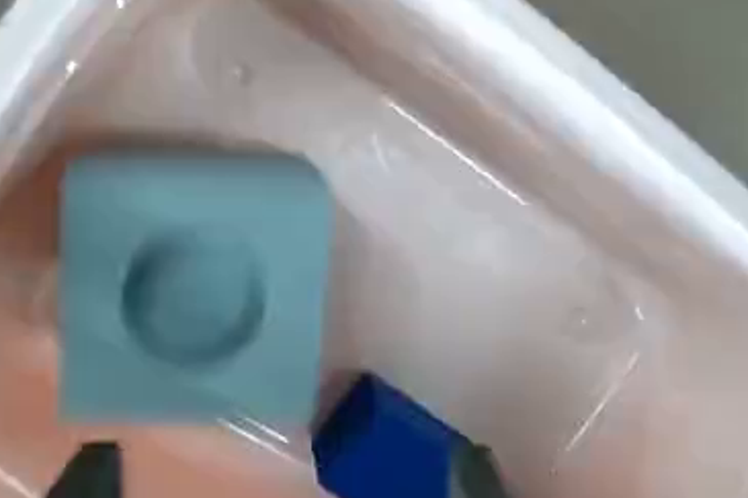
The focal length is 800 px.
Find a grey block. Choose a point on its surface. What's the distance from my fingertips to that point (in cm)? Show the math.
Where the fingertips would meet: pixel (289, 474), depth ~ 15.6 cm
Grey block: pixel (195, 289), depth ~ 31.2 cm
Forward = object depth - fingertip depth = 31.2 - 15.6 = 15.6 cm
Right of the fingertips ~ -4.5 cm
Down from the fingertips ~ -2.2 cm
Distance = sqrt(forward**2 + right**2 + down**2) = sqrt(15.6**2 + (-4.5)**2 + (-2.2)**2) = 16.4 cm
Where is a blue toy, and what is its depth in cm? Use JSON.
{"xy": [390, 462], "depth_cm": 36.0}
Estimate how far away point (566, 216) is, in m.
0.383
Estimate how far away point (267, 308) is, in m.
0.314
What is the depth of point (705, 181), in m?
0.247
